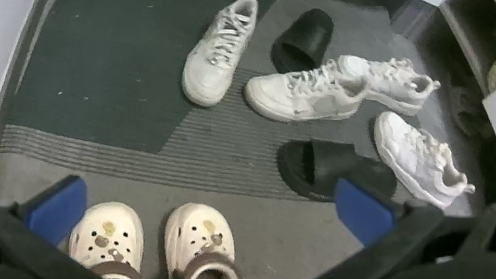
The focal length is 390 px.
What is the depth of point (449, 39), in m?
1.146
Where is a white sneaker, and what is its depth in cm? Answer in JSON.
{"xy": [212, 62], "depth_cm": 77.6}
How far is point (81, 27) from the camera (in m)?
0.801
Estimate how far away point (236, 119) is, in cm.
78.9
